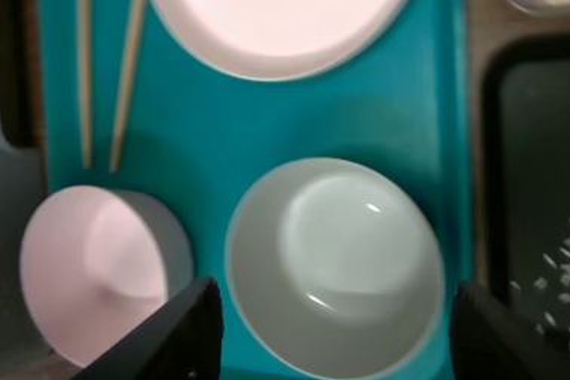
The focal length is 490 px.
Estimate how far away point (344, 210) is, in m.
0.299
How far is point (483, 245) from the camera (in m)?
0.276
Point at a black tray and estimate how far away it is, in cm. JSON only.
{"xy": [546, 127], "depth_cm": 26.5}
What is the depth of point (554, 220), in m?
0.265
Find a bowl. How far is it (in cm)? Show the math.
Pixel: (104, 252)
Edges: (30, 311), (162, 205)
Apparent span = sqrt((162 - 30)^2 + (311 - 205)^2) = 169 px
Real span ≈ 11.8 cm
Distance from the camera = focal length * real span / apparent span = 490 * 11.8 / 169 = 34.2 cm
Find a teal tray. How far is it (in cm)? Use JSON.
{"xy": [376, 113], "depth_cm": 29.6}
